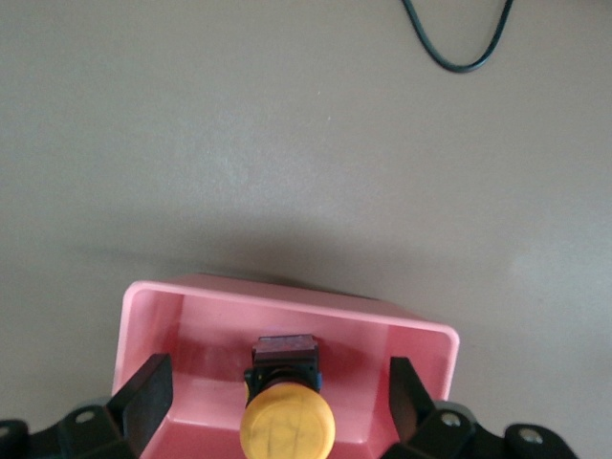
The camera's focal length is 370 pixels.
Query: you're the gripper. is the yellow button less than 0.012 meters from your fingertips?
[A] No
[B] Yes
Result: A
Query: Along the approach axis only, how far from the fingertips to the pink bin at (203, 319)?
[A] 0.058 meters
[B] 0.028 meters
Result: A
Query: The pink bin sits on which side of the fingers, left or right?
[A] left
[B] right
Result: A
